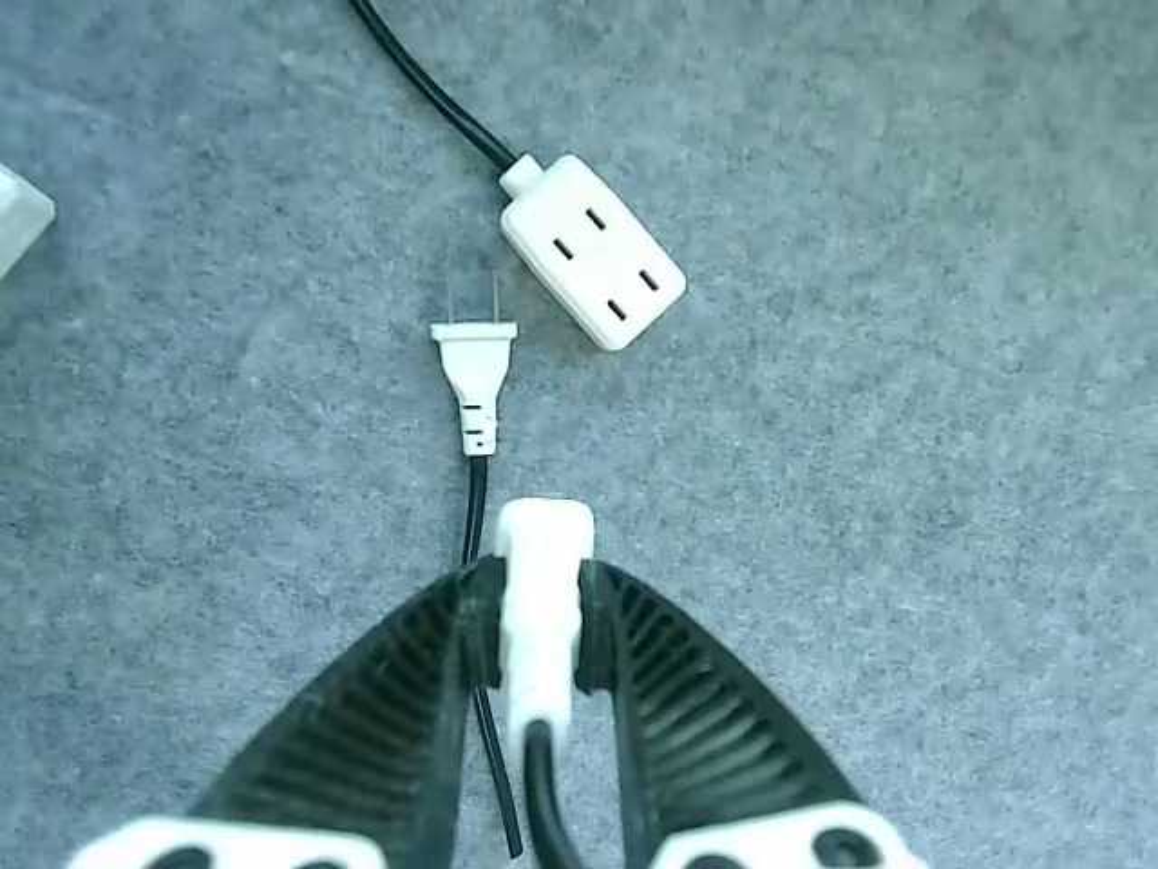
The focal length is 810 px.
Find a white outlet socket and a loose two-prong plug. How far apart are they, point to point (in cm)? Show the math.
White outlet socket: pixel (592, 247), depth ≈ 22.2 cm
Loose two-prong plug: pixel (474, 362), depth ≈ 23.1 cm
Difference in the image plane ≈ 4.5 cm
Depth difference = 23.1 - 22.2 = 0.9 cm
Straight-line distance = √(difference in the image plane² + depth difference²) = √(4.5² + 0.9²) = 4.6 cm
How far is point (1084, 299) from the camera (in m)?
0.275
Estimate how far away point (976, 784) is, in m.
0.294
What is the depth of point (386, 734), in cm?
9.0
